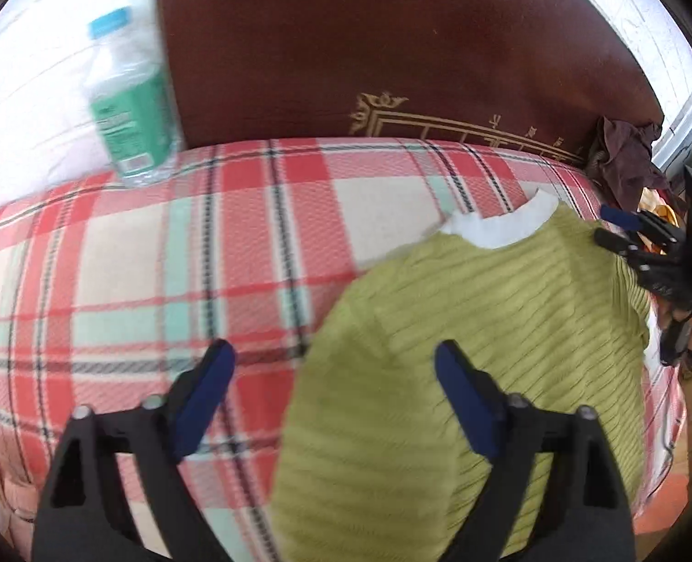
Prompt: Any idea how far the green ribbed sweater seen at (460, 329) is from pixel (294, 464) (centimeters)? Round it. Number only.
Response: 11

Prompt: What's the camera depth reading for pixel (294, 464) (centimeters)? Round it. Number only.
Response: 11

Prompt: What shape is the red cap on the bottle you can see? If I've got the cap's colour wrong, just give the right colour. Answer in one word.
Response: Blue

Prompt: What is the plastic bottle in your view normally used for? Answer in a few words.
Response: Holding drinks

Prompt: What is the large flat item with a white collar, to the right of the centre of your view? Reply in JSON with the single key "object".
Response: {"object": "shirt"}

